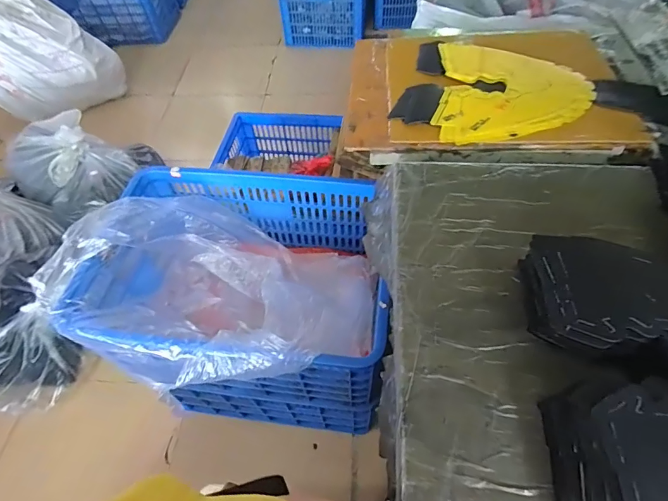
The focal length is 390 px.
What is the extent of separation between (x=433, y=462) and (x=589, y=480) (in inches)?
5.04

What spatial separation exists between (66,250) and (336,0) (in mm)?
1806

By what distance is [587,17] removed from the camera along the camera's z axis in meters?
0.93

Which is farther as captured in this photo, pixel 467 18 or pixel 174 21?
pixel 174 21

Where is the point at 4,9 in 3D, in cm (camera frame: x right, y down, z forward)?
(-136.0, -99.5, 161.4)

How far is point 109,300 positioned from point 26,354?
518mm

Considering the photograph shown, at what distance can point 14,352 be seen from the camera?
1.09m

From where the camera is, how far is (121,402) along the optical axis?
126.3 cm

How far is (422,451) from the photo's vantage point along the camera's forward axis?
380 mm

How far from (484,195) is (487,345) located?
21.9 centimetres

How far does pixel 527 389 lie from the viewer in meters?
0.41

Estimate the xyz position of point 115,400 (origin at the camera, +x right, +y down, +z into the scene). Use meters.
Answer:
(-0.700, 0.479, 1.254)

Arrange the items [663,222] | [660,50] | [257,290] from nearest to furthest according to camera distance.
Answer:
[663,222], [660,50], [257,290]

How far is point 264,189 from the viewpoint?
2.945 feet

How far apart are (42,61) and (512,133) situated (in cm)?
196.8

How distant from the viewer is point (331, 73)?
6.160ft

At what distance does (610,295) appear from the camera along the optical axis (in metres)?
0.38

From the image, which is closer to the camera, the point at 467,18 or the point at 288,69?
the point at 467,18

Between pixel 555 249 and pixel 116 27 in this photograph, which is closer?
pixel 555 249

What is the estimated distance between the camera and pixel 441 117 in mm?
647

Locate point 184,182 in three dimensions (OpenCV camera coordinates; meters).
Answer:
(-0.348, -0.158, 0.909)

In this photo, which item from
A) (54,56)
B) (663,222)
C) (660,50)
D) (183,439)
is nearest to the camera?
(663,222)

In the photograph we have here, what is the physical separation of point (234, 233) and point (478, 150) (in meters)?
0.57
